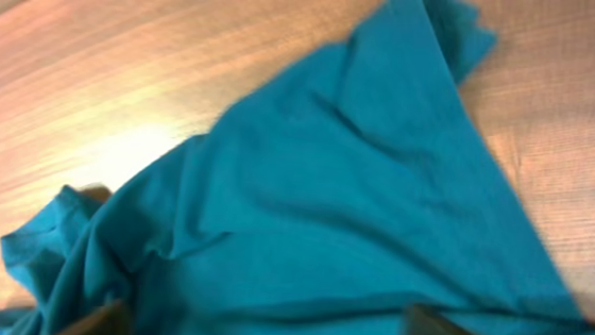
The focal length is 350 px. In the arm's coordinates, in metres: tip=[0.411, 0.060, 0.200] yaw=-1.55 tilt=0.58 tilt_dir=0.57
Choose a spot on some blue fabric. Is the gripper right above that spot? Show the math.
Blue fabric: at (323, 216)
Going straight down, the gripper lands at: (354, 248)
Offset right in the picture ≈ -0.025 m
Offset up in the picture ≈ 0.027 m
Picture right, in the arm's axes = (cos(yaw), sin(yaw)) = (cos(-1.55), sin(-1.55)) = (0.021, -1.000)
Picture up, in the arm's axes = (-sin(yaw), cos(yaw)) = (1.000, 0.021)
Move = offset right × picture right + offset up × picture up = -0.025 × (0.021, -1.000) + 0.027 × (1.000, 0.021) = (0.026, 0.026) m
Target = tip + move = (0.411, 0.060) + (0.026, 0.026) = (0.437, 0.086) m
Distance to move = √(0.026² + 0.026²) = 0.037 m
Lined up (within 0.02 m)? 0.037 ≥ 0.02, so no
